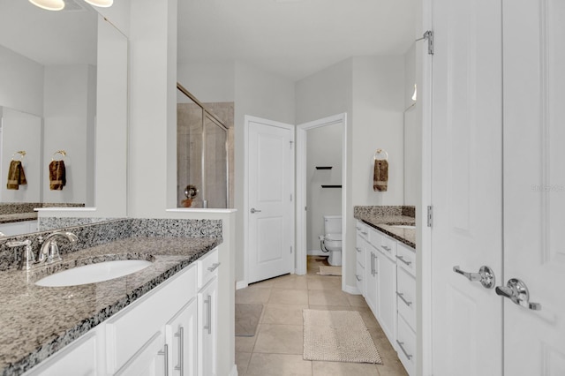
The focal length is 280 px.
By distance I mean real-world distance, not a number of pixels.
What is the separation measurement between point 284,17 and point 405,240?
229 centimetres

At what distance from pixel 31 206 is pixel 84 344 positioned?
2.75 ft

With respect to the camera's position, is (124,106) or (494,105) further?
(124,106)

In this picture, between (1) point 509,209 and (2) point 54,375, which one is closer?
(2) point 54,375

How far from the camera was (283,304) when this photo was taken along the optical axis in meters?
2.93

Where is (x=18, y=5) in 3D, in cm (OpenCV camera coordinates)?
(-102, -70, 107)

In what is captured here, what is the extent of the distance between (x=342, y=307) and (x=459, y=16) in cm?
262

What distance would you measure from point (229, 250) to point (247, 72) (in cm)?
264

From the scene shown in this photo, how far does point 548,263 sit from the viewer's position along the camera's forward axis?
2.18ft

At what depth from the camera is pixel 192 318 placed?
1.26 metres

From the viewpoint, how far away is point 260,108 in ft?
12.0

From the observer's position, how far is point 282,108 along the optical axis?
3.91 meters

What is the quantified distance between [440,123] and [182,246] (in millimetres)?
1324

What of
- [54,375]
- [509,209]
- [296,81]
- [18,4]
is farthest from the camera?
[296,81]

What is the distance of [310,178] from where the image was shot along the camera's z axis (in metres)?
5.07

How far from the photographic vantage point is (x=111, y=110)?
156 centimetres

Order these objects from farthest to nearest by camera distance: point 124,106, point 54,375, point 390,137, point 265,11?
point 390,137
point 265,11
point 124,106
point 54,375

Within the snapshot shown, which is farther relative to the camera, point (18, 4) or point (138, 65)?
point (138, 65)

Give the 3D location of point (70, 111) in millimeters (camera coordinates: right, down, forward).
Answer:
(-996, -358, 1295)

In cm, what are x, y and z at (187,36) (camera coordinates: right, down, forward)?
(-101, -161, 293)

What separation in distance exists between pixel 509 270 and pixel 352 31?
2.78 meters

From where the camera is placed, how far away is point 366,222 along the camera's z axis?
2.74 metres

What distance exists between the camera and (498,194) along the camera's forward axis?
838 millimetres
